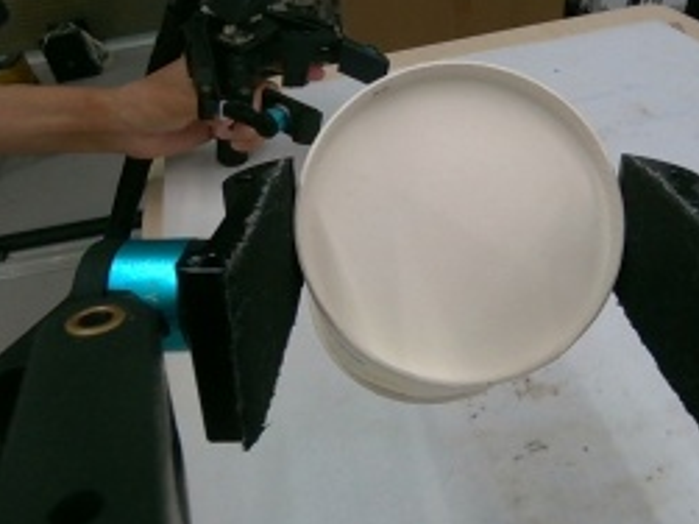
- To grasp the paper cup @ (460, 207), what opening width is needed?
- Just about 0.053 metres.
